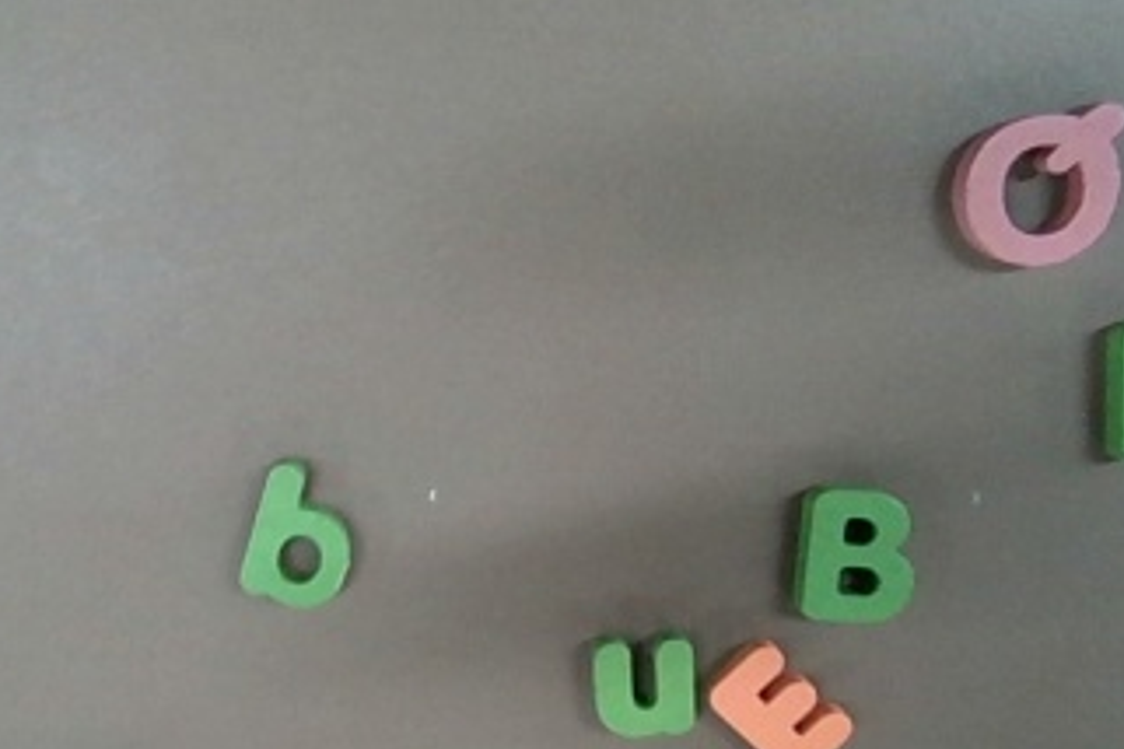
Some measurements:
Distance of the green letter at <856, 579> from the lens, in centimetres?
32.3 centimetres

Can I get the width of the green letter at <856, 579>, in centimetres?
2.3 centimetres

